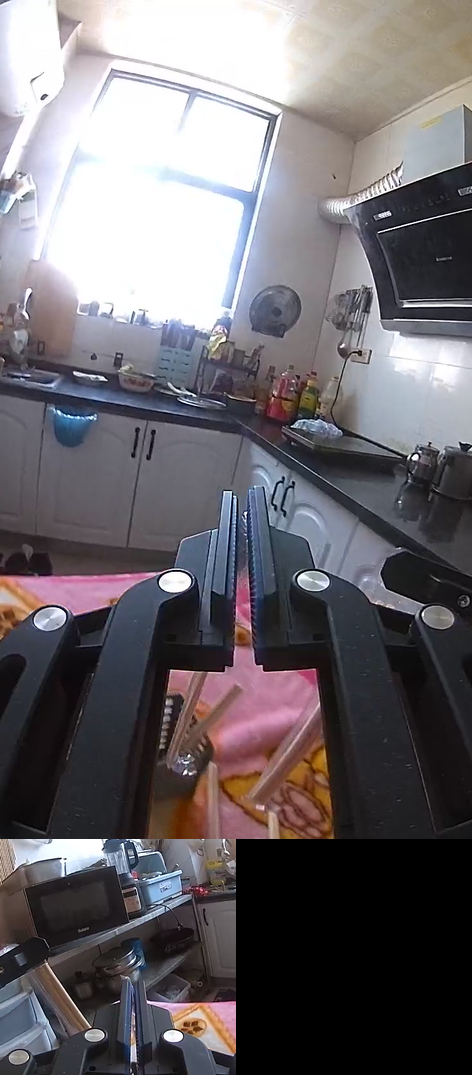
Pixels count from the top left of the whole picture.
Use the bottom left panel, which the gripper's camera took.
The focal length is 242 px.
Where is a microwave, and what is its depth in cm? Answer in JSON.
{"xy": [75, 905], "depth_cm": 94.2}
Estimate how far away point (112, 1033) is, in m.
0.082
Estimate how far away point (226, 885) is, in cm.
171.2
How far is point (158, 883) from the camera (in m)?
1.482
